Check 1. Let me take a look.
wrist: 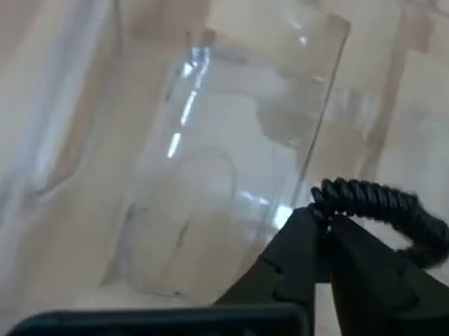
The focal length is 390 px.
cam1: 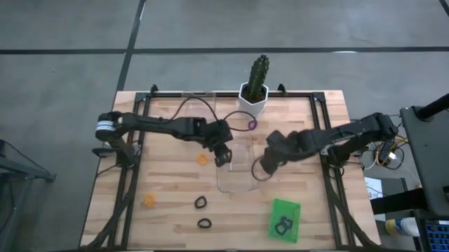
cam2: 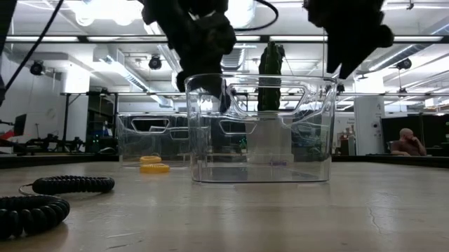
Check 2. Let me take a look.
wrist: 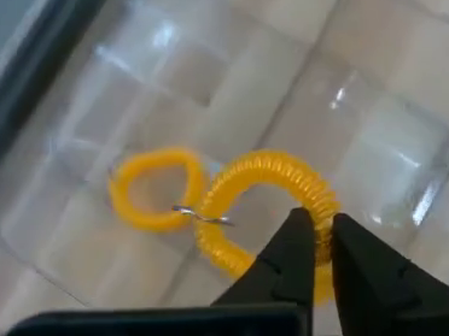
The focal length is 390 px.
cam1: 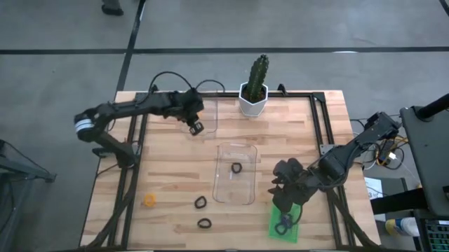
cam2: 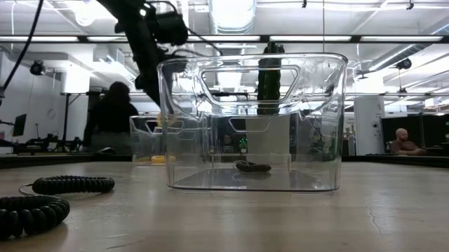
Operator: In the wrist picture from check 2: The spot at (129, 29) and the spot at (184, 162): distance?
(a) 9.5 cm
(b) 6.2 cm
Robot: a
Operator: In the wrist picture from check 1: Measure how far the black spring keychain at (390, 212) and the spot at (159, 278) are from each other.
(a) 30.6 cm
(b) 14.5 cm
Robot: b
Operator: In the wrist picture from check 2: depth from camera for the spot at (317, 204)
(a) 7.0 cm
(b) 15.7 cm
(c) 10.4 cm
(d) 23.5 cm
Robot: c
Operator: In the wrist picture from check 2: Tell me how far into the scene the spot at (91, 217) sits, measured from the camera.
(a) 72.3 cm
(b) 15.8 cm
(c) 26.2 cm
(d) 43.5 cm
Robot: c
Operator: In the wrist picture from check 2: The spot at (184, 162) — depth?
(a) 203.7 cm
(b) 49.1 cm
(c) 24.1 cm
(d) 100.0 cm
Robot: c
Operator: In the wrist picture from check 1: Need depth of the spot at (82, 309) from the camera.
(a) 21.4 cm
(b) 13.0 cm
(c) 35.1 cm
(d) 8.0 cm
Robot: a
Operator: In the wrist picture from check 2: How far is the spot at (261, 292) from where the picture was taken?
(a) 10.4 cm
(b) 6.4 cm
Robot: b
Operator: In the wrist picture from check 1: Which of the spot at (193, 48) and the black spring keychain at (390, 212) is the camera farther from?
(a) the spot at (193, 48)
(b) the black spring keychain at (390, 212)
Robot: a
